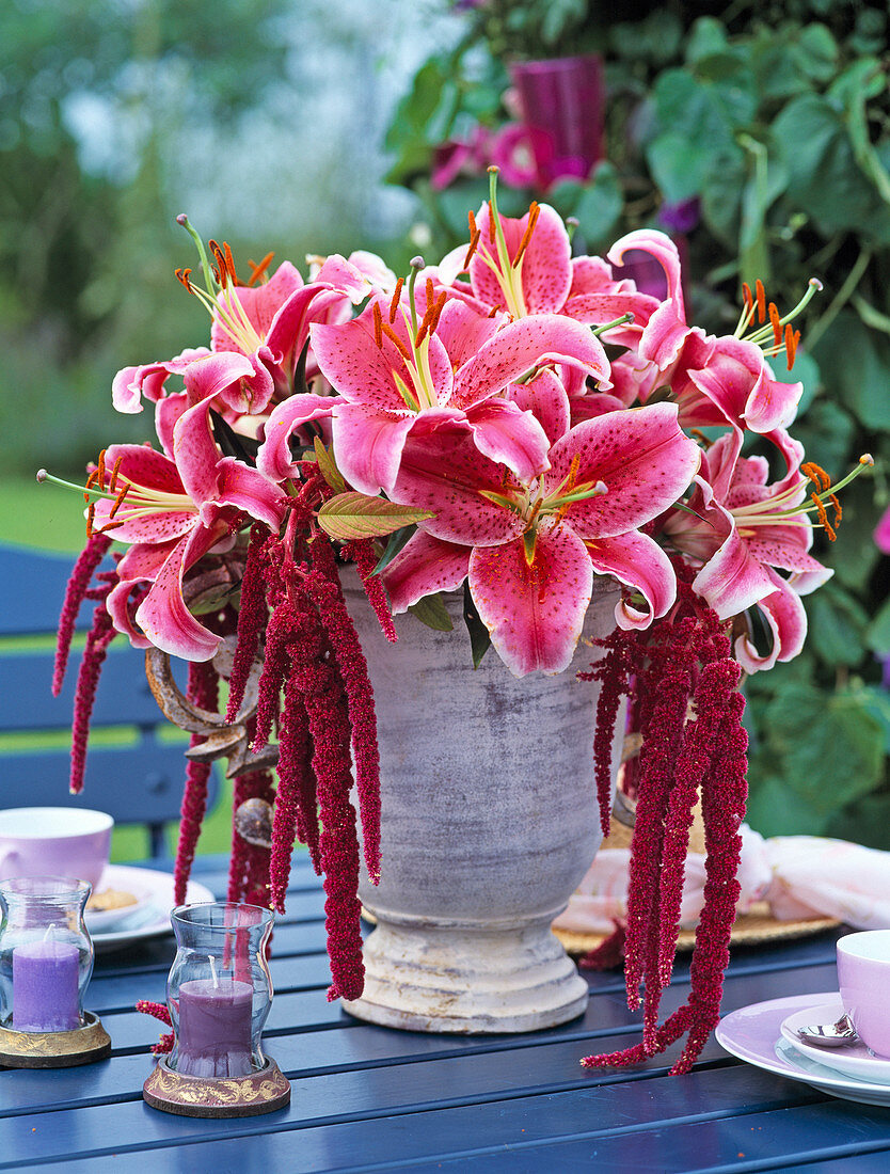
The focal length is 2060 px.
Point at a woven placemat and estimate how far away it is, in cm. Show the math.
Position in the image: (741, 932)
Edge pixels: (562, 941), (840, 923)
Apparent size = √((840 - 562)² + (941 - 923)²) = 279 px
Real size ≈ 21.3 cm
Depth = focal length × real size / apparent size = 2060 × 21.3 / 279 = 157.3 cm
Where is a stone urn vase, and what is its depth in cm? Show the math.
Position in the image: (478, 830)
Edge pixels: (460, 598), (471, 1031)
Apparent size = √((471 - 460)² + (1031 - 598)²) = 433 px
Real size ≈ 27.7 cm
Depth = focal length × real size / apparent size = 2060 × 27.7 / 433 = 131.8 cm
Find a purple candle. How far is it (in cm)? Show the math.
Position in the image: (215, 1028)
Edge pixels: (211, 1076), (218, 979)
Apparent size = √((218 - 211)² + (1076 - 979)²) = 97 px
Real size ≈ 5.7 cm
Depth = focal length × real size / apparent size = 2060 × 5.7 / 97 = 121.1 cm
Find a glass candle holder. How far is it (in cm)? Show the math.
Position in the image: (219, 988)
Edge pixels: (211, 1078), (223, 902)
Apparent size = √((223 - 211)² + (1078 - 902)²) = 176 px
Real size ≈ 10.5 cm
Depth = focal length × real size / apparent size = 2060 × 10.5 / 176 = 122.9 cm
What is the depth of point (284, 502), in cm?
120.7
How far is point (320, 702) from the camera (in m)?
1.176
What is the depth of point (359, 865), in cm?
121.7
